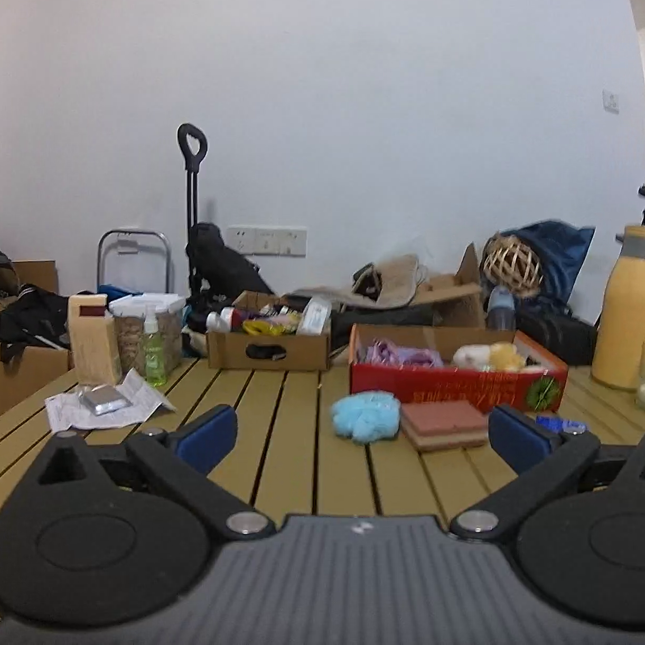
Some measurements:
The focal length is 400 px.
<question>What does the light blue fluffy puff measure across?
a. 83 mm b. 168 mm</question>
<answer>a.</answer>
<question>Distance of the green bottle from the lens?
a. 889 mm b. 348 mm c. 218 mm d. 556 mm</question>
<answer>d.</answer>
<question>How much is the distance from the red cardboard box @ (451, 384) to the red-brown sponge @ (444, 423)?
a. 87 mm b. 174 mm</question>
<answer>a.</answer>
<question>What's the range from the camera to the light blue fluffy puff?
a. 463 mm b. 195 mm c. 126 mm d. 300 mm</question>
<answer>a.</answer>
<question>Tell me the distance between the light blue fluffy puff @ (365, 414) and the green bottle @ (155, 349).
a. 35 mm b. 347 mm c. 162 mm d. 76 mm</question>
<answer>b.</answer>
